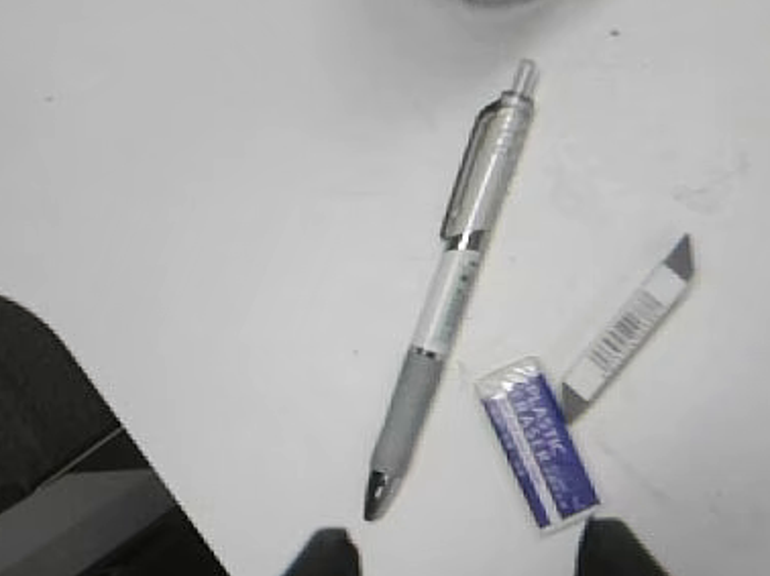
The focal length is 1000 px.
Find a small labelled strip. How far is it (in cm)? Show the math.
Position in the image: (628, 318)
Edge pixels: (562, 409), (694, 254)
Size in pixels = sqrt((694 - 562)**2 + (409 - 254)**2) = 204 px
True size ~ 6.0 cm
Depth = focal length * true size / size in pixels = 1000 * 6.0 / 204 = 29.4 cm
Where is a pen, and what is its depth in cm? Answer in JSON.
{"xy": [451, 290], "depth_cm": 29.7}
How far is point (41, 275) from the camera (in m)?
0.31
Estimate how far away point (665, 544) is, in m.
0.30
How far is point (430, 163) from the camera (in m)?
0.30
